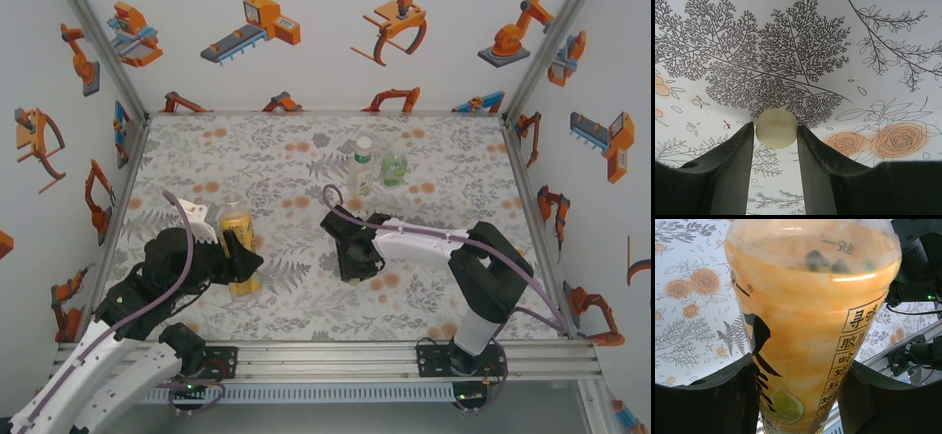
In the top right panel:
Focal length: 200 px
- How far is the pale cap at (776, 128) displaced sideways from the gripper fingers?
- 1 mm to the right
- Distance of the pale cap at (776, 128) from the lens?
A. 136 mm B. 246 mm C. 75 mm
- A. 136 mm
